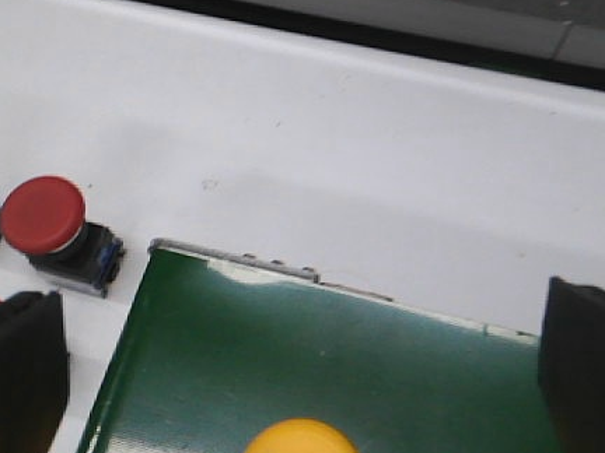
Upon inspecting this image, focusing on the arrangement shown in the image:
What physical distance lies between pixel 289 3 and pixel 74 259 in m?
0.207

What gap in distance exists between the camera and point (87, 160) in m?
0.407

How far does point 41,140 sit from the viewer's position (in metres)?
0.413

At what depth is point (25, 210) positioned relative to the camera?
312mm

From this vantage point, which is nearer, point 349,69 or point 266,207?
point 266,207

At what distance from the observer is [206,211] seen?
15.38 inches

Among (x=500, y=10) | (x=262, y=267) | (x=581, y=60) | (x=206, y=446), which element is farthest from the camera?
(x=581, y=60)

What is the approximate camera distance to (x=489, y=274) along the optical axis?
1.218ft

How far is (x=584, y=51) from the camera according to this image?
0.399 metres

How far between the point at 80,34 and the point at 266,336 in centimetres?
26.4

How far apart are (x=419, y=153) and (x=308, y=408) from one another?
18.1cm

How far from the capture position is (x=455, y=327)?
29.0 centimetres

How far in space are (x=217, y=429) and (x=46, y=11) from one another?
1.031ft

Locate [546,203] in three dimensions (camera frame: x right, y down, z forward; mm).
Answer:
(137, -13, 388)

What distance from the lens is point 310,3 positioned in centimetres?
42.0

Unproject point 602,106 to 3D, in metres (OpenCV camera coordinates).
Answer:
(0.181, -0.072, 0.412)

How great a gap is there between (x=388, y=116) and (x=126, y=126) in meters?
0.160

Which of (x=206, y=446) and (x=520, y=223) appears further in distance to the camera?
(x=520, y=223)

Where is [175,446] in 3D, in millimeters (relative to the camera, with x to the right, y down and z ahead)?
(-49, 86, 277)

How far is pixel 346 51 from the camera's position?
432 mm

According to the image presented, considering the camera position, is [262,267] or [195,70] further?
[195,70]

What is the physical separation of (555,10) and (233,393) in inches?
10.16

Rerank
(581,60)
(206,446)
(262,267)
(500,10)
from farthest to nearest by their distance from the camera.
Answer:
1. (581,60)
2. (500,10)
3. (262,267)
4. (206,446)
